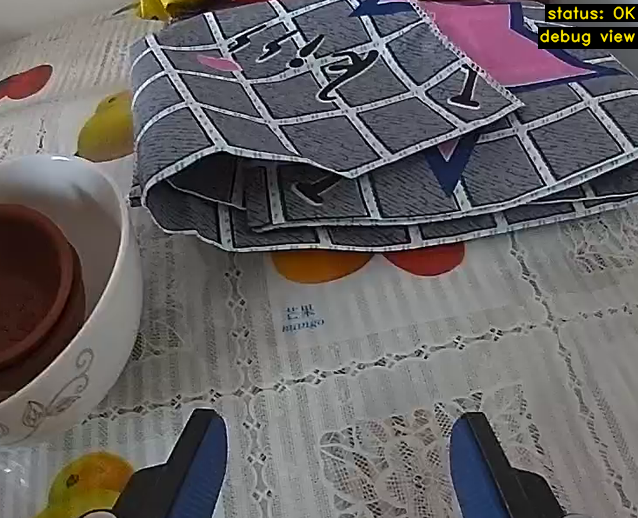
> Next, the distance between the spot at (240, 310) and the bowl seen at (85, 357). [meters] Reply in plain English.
0.079 m
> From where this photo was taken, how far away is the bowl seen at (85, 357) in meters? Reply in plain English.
Its depth is about 0.148 m.
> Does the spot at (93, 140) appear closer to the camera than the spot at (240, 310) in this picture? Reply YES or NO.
NO.
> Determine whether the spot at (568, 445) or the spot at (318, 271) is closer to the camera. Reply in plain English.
The spot at (568, 445) is the nearer one.
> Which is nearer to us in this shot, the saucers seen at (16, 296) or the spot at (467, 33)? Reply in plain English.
Going with the saucers seen at (16, 296).
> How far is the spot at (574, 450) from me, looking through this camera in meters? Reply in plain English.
0.166 m from the camera.
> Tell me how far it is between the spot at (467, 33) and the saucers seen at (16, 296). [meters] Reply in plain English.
Roughly 0.260 m in a straight line.
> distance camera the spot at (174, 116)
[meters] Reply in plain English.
Maybe 0.206 m.
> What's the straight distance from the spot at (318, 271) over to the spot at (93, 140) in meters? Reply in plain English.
Looks like 0.181 m.
